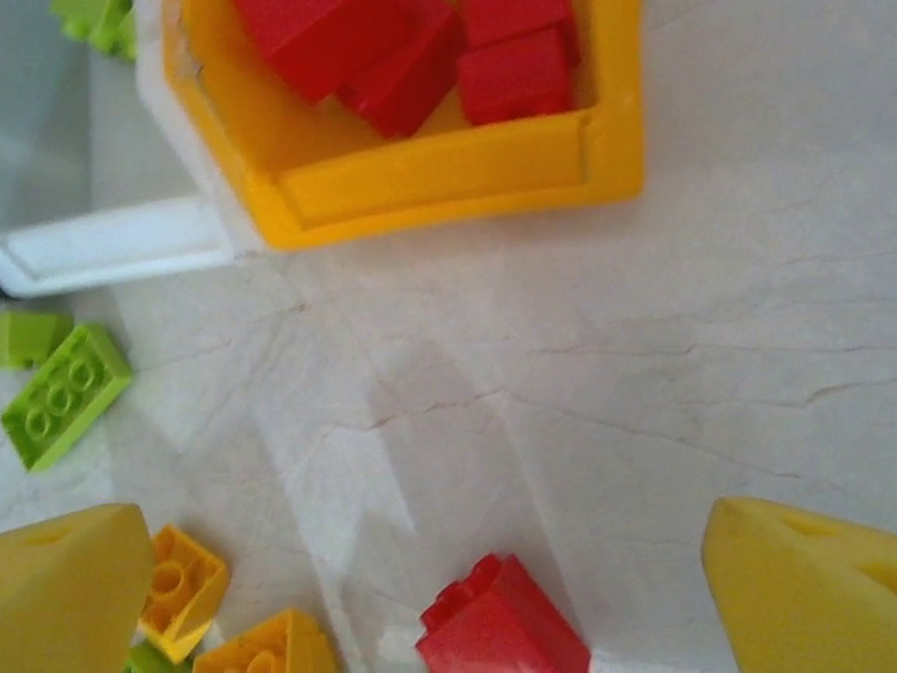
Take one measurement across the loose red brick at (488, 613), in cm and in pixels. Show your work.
Real size ≈ 4.3 cm
Edges: (422, 613), (560, 613)
Size in pixels = 560 - 422 = 138 px
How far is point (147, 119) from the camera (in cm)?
26.6
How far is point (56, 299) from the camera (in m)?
0.280
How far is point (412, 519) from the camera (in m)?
0.213
